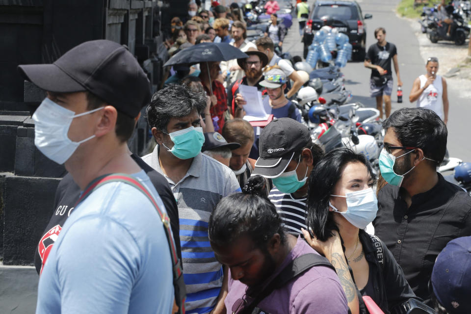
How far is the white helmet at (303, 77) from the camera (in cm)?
885.2
